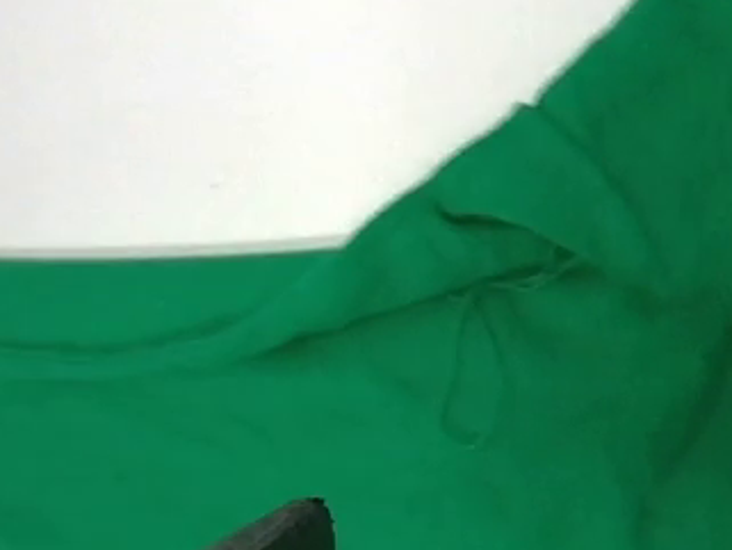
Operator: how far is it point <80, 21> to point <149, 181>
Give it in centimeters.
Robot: It comes to 4.8 centimetres.
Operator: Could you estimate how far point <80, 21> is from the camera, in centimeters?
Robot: Estimated at 28.7 centimetres.
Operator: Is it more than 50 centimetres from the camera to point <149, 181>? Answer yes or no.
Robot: No
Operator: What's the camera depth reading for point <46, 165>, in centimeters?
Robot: Point <46, 165> sits about 30.3 centimetres away.
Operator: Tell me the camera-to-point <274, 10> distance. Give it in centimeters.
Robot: It's 23.7 centimetres away.
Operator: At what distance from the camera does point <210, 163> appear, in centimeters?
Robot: Somewhere near 25.5 centimetres.
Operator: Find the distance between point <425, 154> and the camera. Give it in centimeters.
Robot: It's about 20.9 centimetres away.
